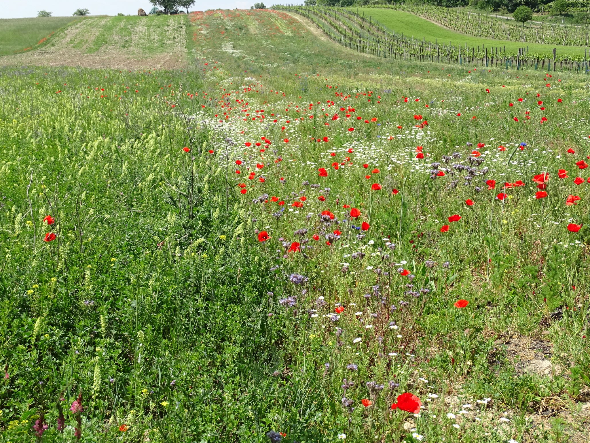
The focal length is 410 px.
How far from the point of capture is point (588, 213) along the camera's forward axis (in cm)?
400

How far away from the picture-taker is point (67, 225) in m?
3.96

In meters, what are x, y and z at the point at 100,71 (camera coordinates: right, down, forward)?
(-9.89, -7.65, 21.05)

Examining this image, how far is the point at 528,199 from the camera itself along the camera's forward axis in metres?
4.30

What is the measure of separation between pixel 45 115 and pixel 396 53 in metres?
33.0

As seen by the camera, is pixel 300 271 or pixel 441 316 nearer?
pixel 441 316

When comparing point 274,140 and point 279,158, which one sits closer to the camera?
point 279,158

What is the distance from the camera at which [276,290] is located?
3307 mm

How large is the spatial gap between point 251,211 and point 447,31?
60.8 m

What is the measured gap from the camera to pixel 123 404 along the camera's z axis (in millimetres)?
2456

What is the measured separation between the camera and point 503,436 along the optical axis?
2137 mm

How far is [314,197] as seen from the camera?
4.89 m

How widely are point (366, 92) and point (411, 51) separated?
2953 centimetres

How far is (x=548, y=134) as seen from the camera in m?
6.75

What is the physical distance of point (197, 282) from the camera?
10.6 feet

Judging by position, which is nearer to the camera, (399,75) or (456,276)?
(456,276)

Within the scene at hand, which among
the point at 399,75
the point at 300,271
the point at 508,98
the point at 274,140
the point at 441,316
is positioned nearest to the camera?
the point at 441,316

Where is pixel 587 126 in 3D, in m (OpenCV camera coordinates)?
(4.97, -1.61, 6.70)

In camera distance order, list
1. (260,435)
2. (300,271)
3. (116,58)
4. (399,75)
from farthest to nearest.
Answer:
(116,58)
(399,75)
(300,271)
(260,435)

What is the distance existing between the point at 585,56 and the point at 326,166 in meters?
24.1

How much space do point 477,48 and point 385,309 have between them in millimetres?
43183

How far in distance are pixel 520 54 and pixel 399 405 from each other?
41.1 metres

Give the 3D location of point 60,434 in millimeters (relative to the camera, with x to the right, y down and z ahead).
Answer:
(-1054, 958, 1880)
